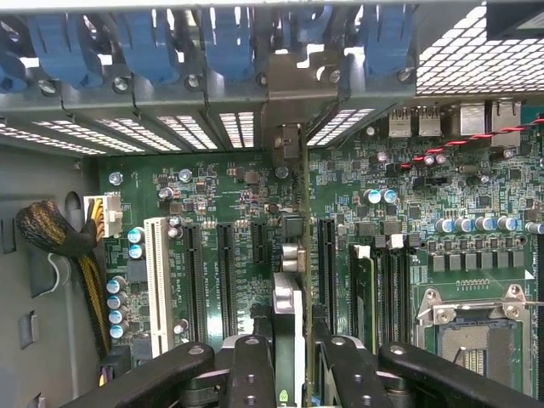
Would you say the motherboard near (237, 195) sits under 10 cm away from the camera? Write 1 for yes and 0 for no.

0

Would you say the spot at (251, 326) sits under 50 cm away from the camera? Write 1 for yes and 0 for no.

1

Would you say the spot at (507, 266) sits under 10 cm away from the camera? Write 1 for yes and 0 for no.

0

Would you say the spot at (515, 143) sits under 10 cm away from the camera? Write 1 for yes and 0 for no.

0

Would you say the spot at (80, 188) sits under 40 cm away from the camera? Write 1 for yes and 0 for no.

1

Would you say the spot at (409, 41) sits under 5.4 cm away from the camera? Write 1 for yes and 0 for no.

0

